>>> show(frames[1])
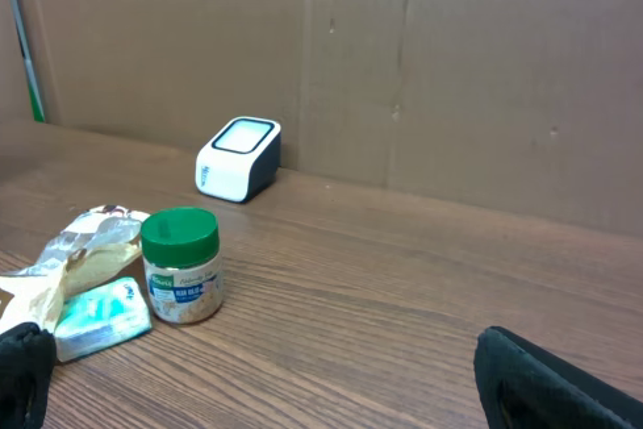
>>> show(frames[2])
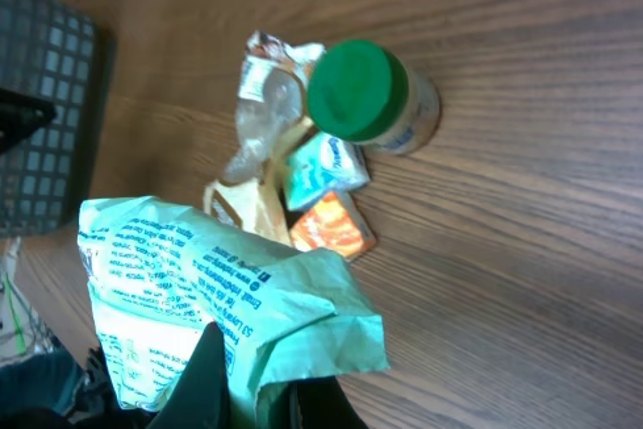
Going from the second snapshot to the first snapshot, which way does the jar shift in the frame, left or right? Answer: left
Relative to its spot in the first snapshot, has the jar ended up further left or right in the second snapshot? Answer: right
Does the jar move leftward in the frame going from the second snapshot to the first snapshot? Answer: yes
